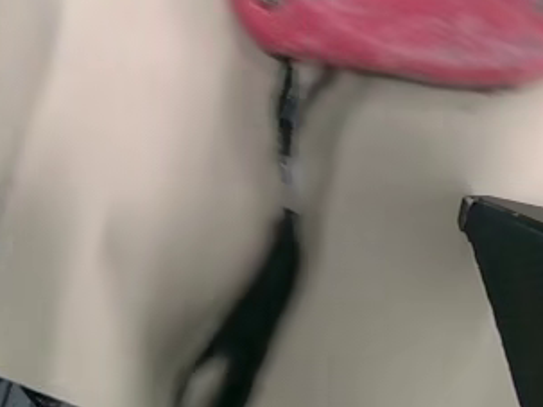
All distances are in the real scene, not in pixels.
Judging from the image, how far is the point at x=183, y=257 from the point at x=461, y=346? Tell me briefly.
Close to 4.3 centimeters.
Find the real distance, not the image one, between the point at x=185, y=235 and the point at x=318, y=217. Tell me briefly.
About 2.2 centimeters, straight-line.
What is the depth value of the point at x=391, y=406? Answer in a sentence.
It's about 10.9 centimeters away.
Depth of the point at x=185, y=235 from the viewer? Tell me briefly.
11.5 centimeters, roughly.
What's the 3D distance the point at x=448, y=384 to the point at x=439, y=88? Tell me briefly.
Looks like 4.2 centimeters.
From where this photo was taken, how far away is the point at x=439, y=88? Tell me briefly.
10.6 centimeters.
